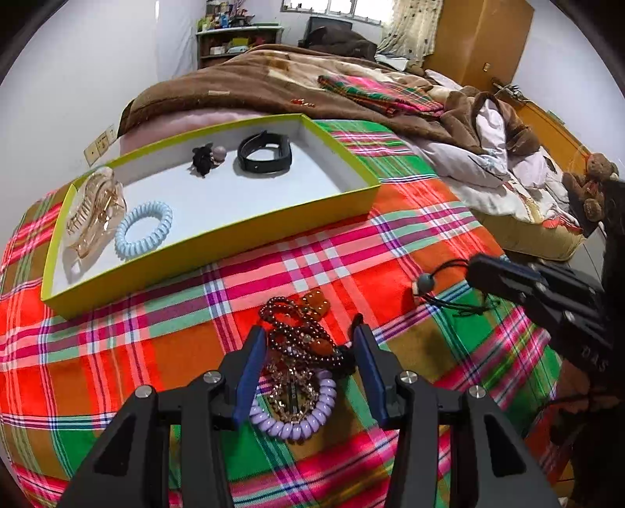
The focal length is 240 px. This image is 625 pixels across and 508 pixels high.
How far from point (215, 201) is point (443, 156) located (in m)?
0.498

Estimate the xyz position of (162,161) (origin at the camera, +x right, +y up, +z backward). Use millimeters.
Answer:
(-153, 113, -199)

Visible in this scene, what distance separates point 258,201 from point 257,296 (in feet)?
0.282

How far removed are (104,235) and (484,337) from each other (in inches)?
12.62

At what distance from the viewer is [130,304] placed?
0.421 feet

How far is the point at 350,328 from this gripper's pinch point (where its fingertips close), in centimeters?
2.9

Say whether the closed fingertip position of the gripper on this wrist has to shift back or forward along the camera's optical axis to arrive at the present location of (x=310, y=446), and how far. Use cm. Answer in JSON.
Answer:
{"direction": "back", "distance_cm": 2.9}

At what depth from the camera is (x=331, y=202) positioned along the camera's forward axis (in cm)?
16.4

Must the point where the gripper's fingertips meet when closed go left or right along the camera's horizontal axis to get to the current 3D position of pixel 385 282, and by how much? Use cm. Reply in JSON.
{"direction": "right", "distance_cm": 5.5}

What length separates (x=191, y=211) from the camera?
177mm

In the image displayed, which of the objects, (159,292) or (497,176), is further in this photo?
(497,176)

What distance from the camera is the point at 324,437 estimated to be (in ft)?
0.346

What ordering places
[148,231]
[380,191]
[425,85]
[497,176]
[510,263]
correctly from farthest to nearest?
[425,85] > [497,176] > [380,191] > [148,231] > [510,263]

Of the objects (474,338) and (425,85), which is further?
(425,85)

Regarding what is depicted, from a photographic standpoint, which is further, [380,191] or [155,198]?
[380,191]

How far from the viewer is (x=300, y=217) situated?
16.2cm

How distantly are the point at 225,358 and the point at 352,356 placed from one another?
69mm

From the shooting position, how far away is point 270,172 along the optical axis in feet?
0.703

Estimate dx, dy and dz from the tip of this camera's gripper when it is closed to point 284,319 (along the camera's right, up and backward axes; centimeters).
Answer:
(-1.4, 0.6, -0.8)

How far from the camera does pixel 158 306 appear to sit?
13.2 cm

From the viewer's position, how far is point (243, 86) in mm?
365

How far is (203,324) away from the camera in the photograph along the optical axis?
0.132m

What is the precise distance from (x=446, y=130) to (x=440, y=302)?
69.5 centimetres

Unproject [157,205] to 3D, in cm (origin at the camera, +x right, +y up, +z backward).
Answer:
(-12.7, 5.4, -16.8)

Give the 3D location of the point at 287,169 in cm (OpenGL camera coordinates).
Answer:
(-2.1, 9.7, -22.1)

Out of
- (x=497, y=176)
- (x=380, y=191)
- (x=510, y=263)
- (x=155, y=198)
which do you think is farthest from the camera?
(x=497, y=176)

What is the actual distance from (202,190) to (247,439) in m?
0.195
